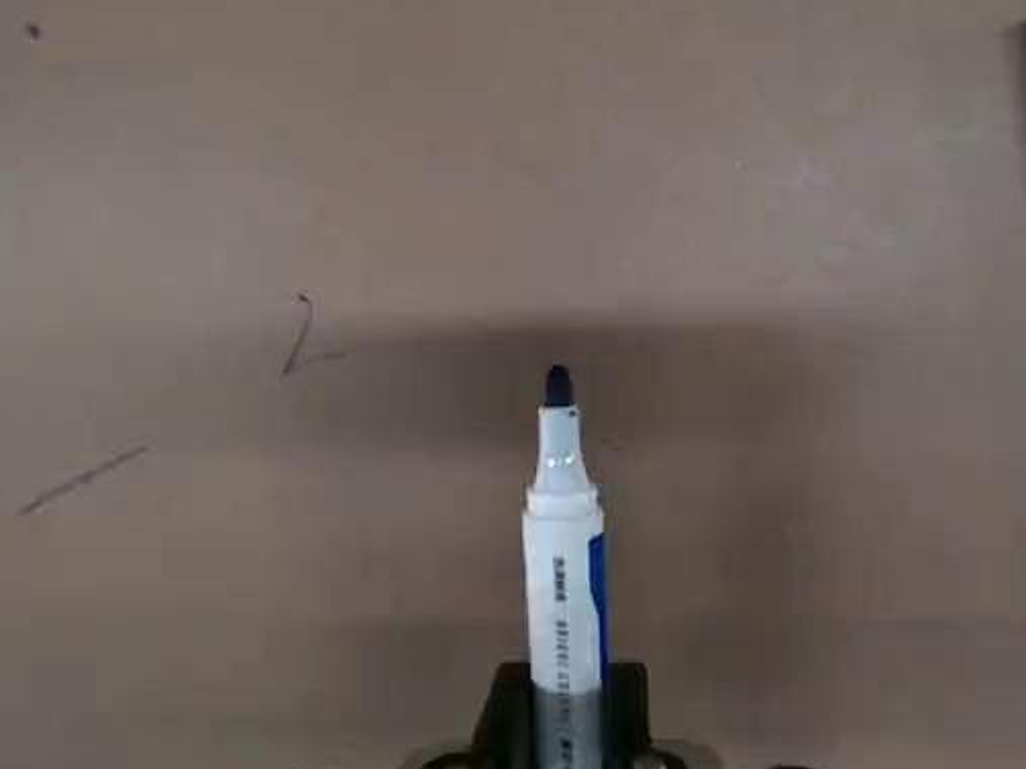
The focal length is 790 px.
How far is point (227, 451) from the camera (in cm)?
20.2
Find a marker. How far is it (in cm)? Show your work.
Location: (561, 515)
Endpoints: (530, 637), (606, 635)
Size in the image = sqrt((606 - 530)**2 + (637 - 635)**2) = 76 px
Physical size ~ 1.3 cm
Depth = focal length * physical size / size in the image = 790 * 1.3 / 76 = 13.5 cm
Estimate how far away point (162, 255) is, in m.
0.196
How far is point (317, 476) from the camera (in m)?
0.200
